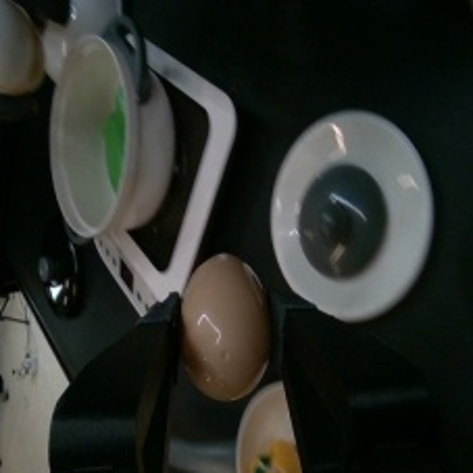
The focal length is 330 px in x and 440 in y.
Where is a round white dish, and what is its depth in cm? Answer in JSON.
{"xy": [367, 142], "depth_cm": 19.5}
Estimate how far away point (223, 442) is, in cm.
28.1
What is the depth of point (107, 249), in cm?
35.3
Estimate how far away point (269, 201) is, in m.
0.25
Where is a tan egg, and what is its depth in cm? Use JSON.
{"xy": [226, 309], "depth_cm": 11.4}
